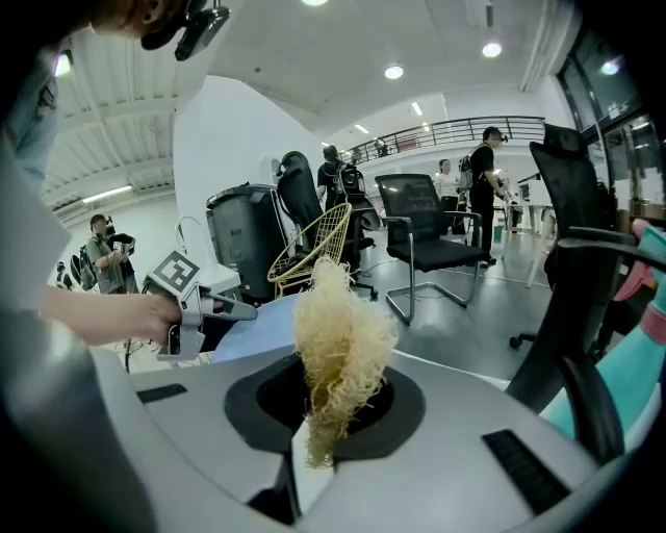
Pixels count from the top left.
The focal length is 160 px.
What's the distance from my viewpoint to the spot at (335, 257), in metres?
0.69 metres
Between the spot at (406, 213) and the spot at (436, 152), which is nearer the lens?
The spot at (406, 213)
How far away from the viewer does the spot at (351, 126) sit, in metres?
4.94 metres
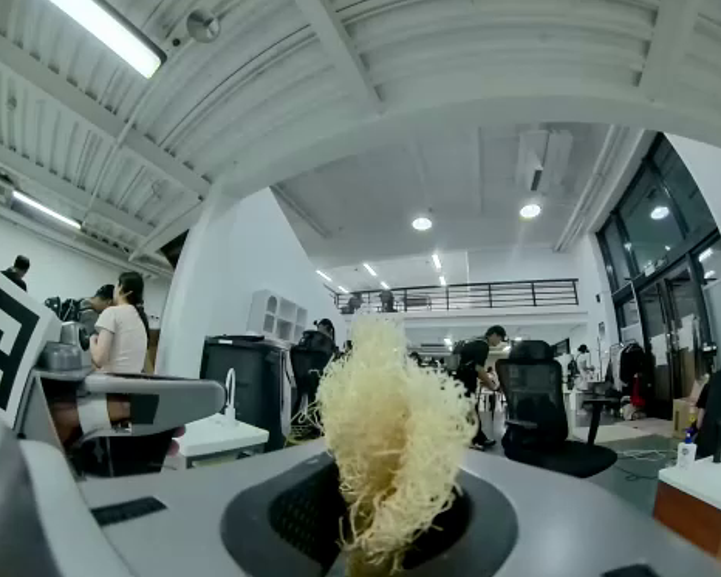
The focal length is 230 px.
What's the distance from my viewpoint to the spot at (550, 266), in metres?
5.05 metres
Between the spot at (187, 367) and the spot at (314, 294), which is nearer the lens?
The spot at (187, 367)
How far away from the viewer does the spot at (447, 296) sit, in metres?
6.10 metres
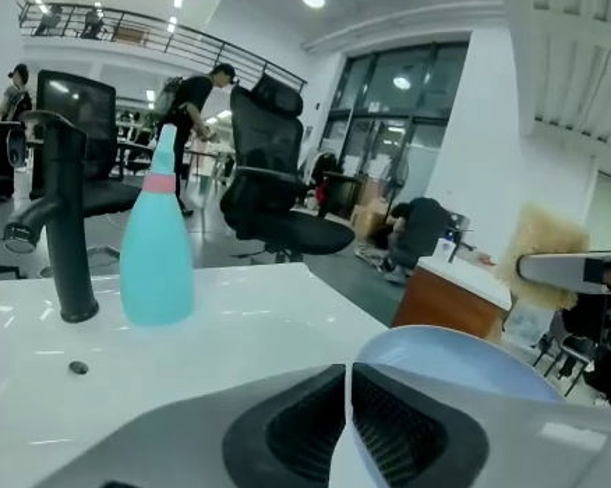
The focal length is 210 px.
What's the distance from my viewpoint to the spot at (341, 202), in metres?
4.56 metres
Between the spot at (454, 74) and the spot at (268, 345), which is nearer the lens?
The spot at (268, 345)
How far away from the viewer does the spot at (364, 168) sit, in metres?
4.11 metres
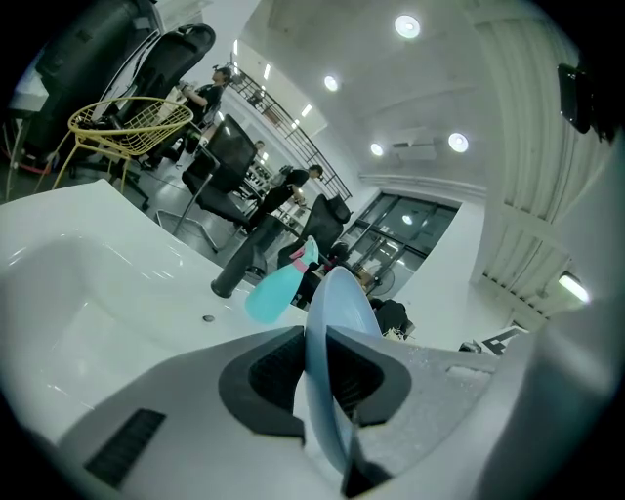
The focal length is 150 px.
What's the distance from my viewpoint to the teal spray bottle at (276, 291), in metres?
0.28 metres
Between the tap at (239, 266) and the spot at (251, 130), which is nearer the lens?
The tap at (239, 266)
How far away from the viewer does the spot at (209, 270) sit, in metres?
0.27 metres
